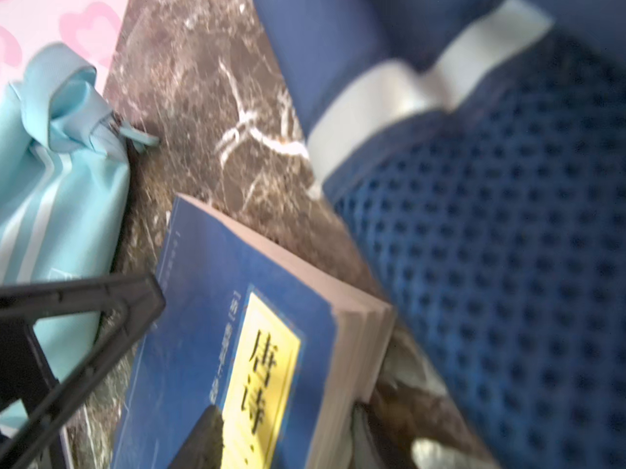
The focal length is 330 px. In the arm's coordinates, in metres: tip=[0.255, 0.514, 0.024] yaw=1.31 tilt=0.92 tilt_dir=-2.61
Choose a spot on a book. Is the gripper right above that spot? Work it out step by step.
Book: at (267, 339)
Where the gripper would land: (281, 400)
Error right in the picture ≈ -0.006 m
Error up in the picture ≈ 0.015 m
Picture right, in the arm's axes = (cos(yaw), sin(yaw)) = (cos(1.31), sin(1.31)) = (0.258, 0.966)
Picture up, in the arm's axes = (-sin(yaw), cos(yaw)) = (-0.966, 0.258)
Move = error right · picture right + error up · picture up = -0.006 · (0.258, 0.966) + 0.015 · (-0.966, 0.258) = (-0.016, -0.002) m
New position = tip + move = (0.255, 0.514) + (-0.016, -0.002) = (0.239, 0.512) m
Length of the move = √((-0.016)² + (-0.002)²) = 0.016 m
Lined up (within 0.02 m)? 0.016 < 0.02, so yes
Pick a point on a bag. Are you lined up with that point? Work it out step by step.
Bag: at (37, 210)
Where the gripper would land: (281, 400)
Error right in the picture ≈ -0.199 m
Error up in the picture ≈ 0.068 m
Picture right, in the arm's axes = (cos(yaw), sin(yaw)) = (cos(1.31), sin(1.31)) = (0.258, 0.966)
Picture up, in the arm's axes = (-sin(yaw), cos(yaw)) = (-0.966, 0.258)
Move = error right · picture right + error up · picture up = -0.199 · (0.258, 0.966) + 0.068 · (-0.966, 0.258) = (-0.117, -0.175) m
New position = tip + move = (0.255, 0.514) + (-0.117, -0.175) = (0.138, 0.339) m
Length of the move = √((-0.117)² + (-0.175)²) = 0.211 m
Lined up (within 0.02 m)? 0.211 ≥ 0.02, so no
